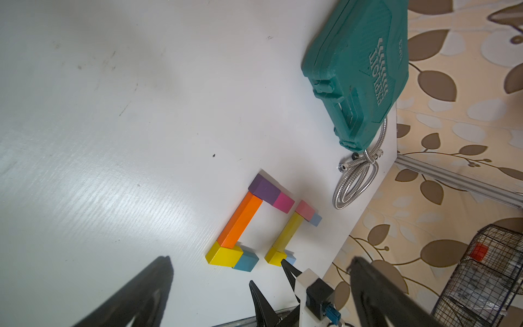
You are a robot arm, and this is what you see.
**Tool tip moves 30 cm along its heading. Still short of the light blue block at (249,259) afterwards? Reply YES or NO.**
NO.

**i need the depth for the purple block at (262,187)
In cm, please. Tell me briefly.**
Somewhere near 28.7 cm.

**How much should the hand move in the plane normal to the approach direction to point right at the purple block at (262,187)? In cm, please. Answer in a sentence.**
Shift 0.3 cm right and 7.5 cm down.

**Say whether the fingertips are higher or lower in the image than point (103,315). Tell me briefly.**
The fingertips are higher in the image.

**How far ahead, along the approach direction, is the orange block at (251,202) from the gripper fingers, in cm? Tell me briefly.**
The orange block at (251,202): 16.6 cm.

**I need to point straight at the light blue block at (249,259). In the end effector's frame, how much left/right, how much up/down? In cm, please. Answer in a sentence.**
Go 2.1 cm left and 21.5 cm down.

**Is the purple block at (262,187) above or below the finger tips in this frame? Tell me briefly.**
In the frame, the purple block at (262,187) is above the finger tips.

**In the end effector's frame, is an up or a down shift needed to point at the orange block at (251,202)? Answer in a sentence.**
Move down.

